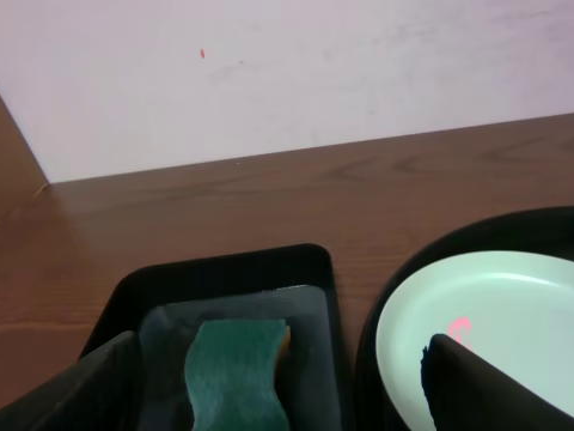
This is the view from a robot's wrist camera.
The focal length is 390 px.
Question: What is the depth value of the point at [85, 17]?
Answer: It's 52.1 cm away.

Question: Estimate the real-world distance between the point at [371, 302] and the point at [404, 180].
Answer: The distance is about 20.7 cm.

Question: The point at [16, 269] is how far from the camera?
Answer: It's about 47.2 cm away.

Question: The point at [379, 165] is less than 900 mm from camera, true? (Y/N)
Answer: Y

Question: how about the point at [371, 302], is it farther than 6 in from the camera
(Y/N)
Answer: Y

